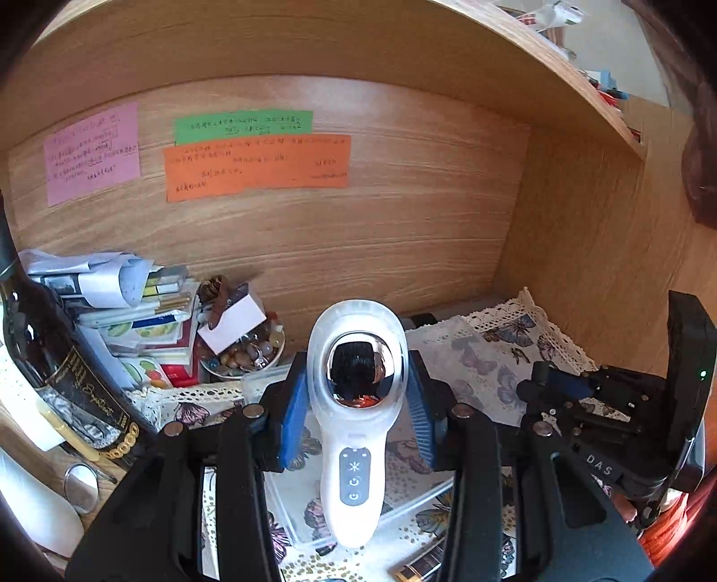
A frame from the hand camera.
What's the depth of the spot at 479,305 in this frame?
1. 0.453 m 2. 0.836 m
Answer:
1
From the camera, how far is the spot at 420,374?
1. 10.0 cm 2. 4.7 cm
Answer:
1
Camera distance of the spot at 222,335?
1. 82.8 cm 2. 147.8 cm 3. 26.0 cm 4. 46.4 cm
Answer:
3
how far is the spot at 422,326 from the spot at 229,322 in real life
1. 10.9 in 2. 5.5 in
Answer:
1
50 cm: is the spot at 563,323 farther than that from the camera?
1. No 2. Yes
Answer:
1
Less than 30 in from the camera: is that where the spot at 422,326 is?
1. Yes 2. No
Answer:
1
